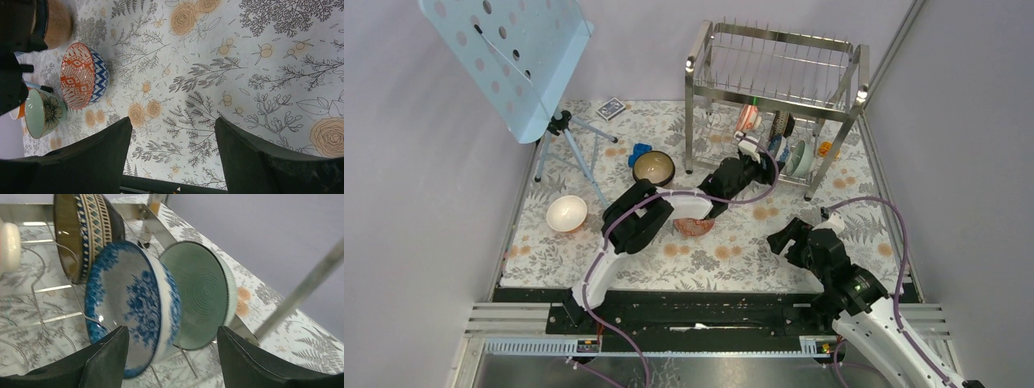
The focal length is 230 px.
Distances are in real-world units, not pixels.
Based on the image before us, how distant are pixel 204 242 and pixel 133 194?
218 millimetres

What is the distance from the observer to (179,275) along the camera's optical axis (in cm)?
23.8

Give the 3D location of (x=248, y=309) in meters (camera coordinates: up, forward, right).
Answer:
(-0.032, 0.387, 0.132)

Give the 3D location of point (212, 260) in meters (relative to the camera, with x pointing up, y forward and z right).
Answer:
(0.027, 0.203, 0.036)

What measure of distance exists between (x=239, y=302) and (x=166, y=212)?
0.930 feet

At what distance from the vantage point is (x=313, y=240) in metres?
0.425

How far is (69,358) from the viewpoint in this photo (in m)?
0.090

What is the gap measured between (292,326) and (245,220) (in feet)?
0.815

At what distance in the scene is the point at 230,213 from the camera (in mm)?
515

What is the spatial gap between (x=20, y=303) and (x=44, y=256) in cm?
9.0

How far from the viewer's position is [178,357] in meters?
0.286

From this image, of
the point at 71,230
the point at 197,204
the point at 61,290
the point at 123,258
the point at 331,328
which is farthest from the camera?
the point at 197,204

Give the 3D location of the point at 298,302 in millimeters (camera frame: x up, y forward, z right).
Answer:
(-10, 199, 113)

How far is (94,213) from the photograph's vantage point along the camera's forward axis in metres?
0.215

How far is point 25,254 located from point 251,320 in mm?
359

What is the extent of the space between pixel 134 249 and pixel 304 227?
37.8cm

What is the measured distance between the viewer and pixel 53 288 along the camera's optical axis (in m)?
0.303

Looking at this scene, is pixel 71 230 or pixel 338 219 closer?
pixel 71 230

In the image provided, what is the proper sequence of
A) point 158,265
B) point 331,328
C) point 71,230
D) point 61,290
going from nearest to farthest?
point 158,265, point 71,230, point 61,290, point 331,328

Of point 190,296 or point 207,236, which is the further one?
point 207,236

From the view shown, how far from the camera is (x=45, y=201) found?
1.382ft

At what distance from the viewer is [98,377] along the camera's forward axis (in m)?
0.089

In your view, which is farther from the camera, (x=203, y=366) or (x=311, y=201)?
(x=311, y=201)
